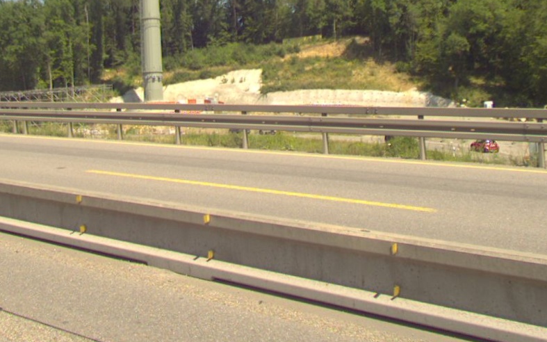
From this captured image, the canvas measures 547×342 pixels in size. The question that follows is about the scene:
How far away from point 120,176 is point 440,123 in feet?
18.3

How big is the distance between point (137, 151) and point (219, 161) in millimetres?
2684

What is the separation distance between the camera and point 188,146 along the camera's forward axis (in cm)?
1532

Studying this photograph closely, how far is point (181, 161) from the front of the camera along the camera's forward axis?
12655 mm

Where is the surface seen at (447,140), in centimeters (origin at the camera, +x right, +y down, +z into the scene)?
(318, -58, 1338)

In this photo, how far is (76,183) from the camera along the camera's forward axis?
9955mm

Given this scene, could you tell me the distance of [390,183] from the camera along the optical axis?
32.5ft

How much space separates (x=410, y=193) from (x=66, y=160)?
6807 mm

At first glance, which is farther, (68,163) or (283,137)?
(283,137)

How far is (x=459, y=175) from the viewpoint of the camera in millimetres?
10590

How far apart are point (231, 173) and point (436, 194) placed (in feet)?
11.2

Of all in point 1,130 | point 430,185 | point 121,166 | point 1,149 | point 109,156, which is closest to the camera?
point 430,185

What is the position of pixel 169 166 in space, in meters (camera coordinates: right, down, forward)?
(-1.83, -0.08, 11.98)

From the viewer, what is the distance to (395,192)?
30.0 ft

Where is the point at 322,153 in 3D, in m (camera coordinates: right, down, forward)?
(0.93, -0.35, 14.10)

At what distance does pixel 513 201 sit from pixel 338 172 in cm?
319

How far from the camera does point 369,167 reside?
11.6 metres

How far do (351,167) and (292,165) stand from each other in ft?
3.24

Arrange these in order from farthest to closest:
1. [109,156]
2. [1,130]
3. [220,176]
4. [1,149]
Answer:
[1,130] → [1,149] → [109,156] → [220,176]

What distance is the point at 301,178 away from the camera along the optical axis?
34.1ft

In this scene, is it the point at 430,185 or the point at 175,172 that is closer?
the point at 430,185

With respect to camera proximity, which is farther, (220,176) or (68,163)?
(68,163)

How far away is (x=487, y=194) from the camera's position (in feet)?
29.3
